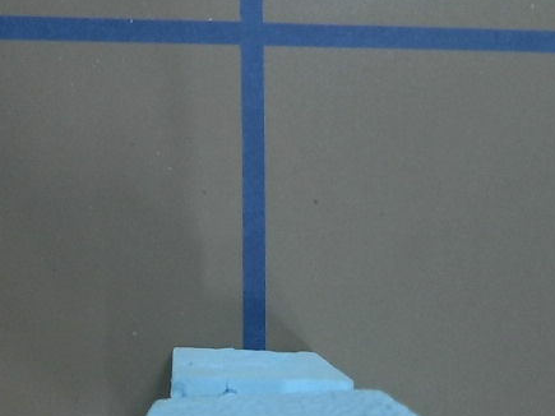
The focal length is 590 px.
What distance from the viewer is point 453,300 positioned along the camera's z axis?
0.267 metres

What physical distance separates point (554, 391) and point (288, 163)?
0.158 metres

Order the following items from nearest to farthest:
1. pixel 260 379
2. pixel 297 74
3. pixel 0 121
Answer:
pixel 260 379
pixel 0 121
pixel 297 74

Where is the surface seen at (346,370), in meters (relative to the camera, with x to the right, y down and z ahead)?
(0.030, 0.071, 0.257)

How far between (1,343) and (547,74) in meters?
0.267

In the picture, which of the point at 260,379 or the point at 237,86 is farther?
the point at 237,86

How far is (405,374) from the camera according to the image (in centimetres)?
26.1

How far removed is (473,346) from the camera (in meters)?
0.267

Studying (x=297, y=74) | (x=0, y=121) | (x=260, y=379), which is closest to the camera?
(x=260, y=379)

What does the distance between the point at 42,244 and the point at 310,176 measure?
117 millimetres

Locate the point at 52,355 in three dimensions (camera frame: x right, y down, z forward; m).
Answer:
(-0.093, 0.061, 0.236)

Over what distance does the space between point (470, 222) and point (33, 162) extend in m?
0.191

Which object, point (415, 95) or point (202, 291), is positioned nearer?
point (202, 291)

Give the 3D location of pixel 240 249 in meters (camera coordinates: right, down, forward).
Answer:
(-0.016, 0.018, 0.253)

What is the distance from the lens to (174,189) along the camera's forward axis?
0.249 m

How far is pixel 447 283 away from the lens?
26.7 centimetres

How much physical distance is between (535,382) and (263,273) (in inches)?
5.22

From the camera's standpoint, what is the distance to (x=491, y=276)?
27.1 centimetres

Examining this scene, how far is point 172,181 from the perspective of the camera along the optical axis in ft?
0.819

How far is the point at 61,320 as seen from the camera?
23.7 cm

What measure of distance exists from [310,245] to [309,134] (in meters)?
0.048

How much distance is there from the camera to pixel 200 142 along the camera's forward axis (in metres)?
0.253

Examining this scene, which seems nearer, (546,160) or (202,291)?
(202,291)
